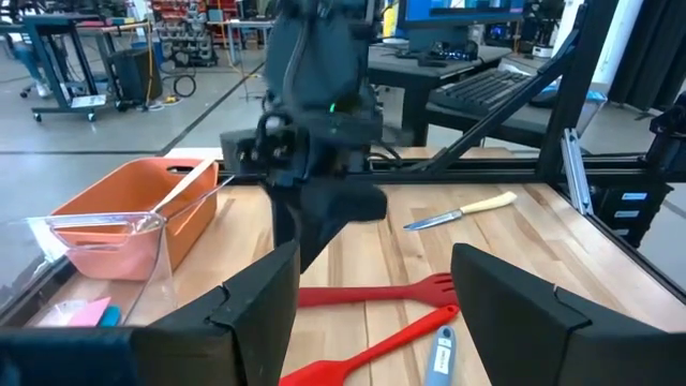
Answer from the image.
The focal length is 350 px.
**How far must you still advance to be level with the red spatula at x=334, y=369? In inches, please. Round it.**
6 inches

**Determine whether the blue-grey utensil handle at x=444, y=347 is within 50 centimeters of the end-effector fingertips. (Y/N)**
Y

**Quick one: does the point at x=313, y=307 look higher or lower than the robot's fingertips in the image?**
lower

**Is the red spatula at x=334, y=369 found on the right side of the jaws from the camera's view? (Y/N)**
N

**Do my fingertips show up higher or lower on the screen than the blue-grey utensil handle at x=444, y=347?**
higher

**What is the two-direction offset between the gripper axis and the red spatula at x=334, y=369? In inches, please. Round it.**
left by 1 inch and down by 8 inches

